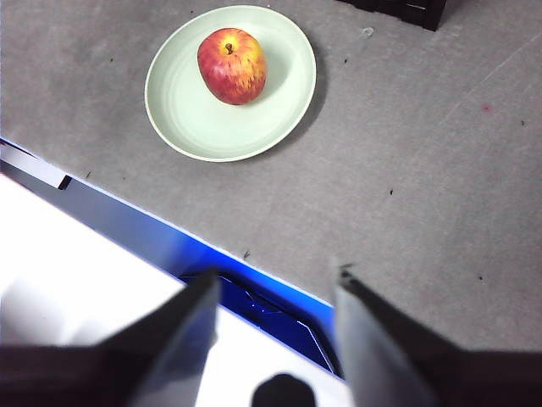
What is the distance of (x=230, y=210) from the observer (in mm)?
411

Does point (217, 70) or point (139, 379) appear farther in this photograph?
point (217, 70)

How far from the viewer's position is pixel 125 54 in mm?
493

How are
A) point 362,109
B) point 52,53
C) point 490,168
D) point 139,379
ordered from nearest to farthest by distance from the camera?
1. point 139,379
2. point 490,168
3. point 362,109
4. point 52,53

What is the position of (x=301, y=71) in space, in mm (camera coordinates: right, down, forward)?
(26, -147, 432)

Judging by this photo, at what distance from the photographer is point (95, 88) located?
0.486m

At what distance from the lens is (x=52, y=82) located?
499 millimetres

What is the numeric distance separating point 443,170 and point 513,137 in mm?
76

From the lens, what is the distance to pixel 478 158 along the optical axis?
383mm

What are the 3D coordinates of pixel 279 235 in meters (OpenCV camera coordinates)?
(0.002, 0.034, 0.395)

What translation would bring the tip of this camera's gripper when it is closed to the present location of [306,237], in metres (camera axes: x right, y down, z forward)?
(0.029, 0.011, 0.256)

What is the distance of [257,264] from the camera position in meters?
0.390

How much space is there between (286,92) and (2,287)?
37.9 cm

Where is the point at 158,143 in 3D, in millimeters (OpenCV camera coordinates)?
(-140, -69, 449)

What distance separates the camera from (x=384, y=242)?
0.375 meters

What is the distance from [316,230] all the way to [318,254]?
0.083 ft

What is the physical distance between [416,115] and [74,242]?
0.400 metres

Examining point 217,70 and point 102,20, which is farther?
point 102,20

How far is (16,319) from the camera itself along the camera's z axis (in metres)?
0.402

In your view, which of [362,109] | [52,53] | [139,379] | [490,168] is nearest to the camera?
[139,379]

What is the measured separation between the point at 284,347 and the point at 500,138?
297 millimetres

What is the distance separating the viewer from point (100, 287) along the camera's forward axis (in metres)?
0.408

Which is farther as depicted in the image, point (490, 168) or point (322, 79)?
point (322, 79)

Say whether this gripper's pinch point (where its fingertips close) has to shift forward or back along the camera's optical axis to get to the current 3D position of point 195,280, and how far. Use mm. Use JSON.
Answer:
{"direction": "back", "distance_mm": 21}

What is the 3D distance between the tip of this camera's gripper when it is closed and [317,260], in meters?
0.253

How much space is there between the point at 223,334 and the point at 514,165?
12.87 inches

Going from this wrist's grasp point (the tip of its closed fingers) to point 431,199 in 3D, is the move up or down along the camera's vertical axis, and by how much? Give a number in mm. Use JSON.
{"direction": "up", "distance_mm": 28}
